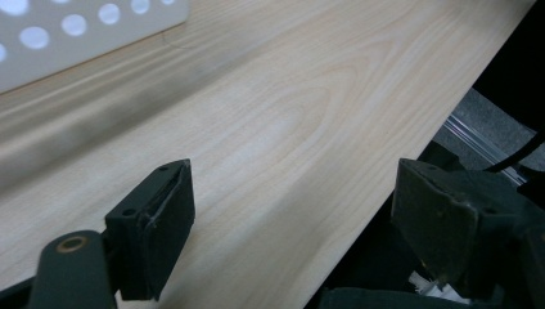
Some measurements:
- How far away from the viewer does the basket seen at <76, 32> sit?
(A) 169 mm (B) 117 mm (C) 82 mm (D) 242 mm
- (B)
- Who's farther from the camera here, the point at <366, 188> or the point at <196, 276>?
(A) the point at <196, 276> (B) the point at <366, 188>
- (B)
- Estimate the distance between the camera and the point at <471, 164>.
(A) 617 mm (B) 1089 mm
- (B)
